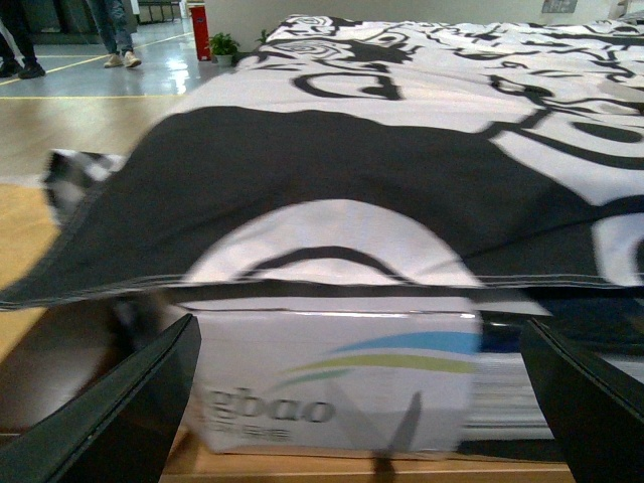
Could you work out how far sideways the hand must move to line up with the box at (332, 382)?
Left: 0.3 centimeters
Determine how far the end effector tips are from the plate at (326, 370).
I don't see the plate anywhere in the frame.
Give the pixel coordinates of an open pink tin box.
I don't see the open pink tin box anywhere in the frame.
